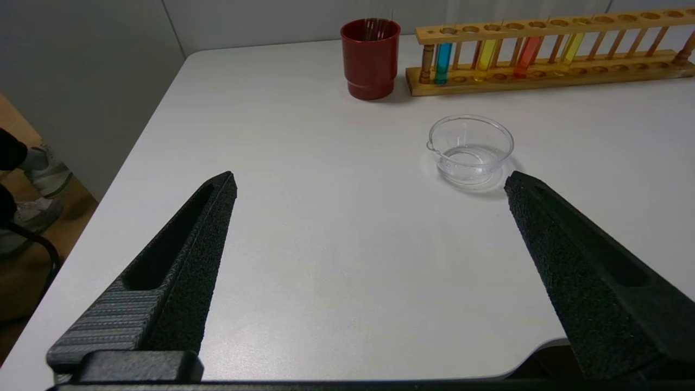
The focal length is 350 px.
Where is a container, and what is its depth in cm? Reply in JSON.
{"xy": [471, 147], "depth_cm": 42.3}
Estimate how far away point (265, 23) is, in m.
0.651
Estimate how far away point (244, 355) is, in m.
0.271
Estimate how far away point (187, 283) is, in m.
0.084
